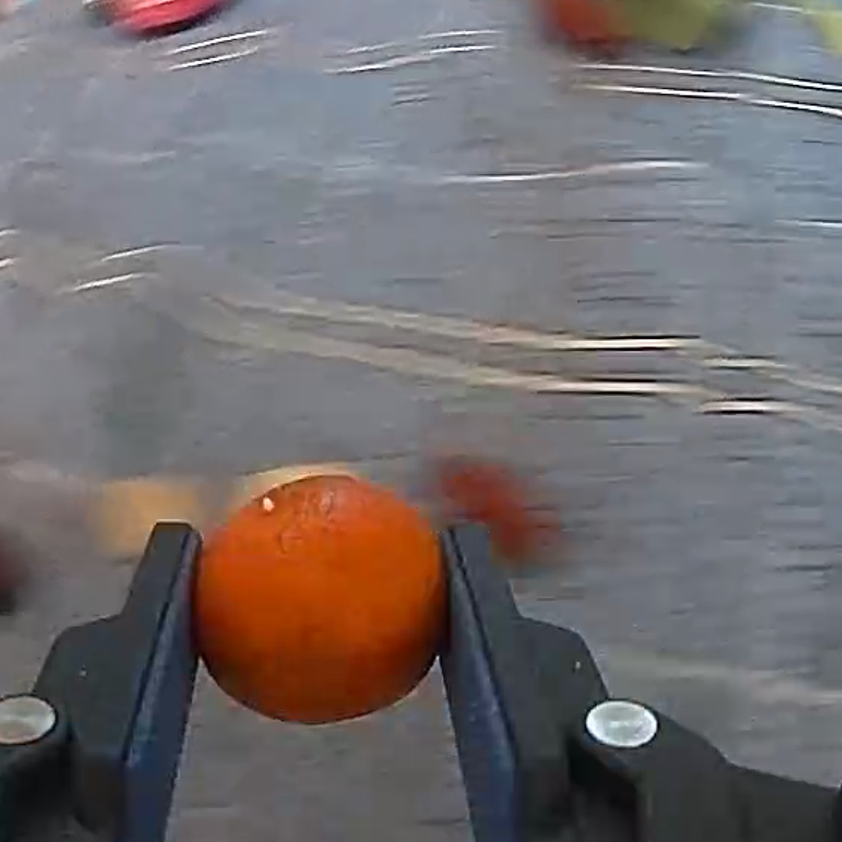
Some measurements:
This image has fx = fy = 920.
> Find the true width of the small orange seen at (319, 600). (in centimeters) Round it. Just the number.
3
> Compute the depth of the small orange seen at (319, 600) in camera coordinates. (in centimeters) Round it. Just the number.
10
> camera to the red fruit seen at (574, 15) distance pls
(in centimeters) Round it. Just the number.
34
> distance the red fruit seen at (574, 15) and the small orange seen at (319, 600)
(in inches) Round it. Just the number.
12
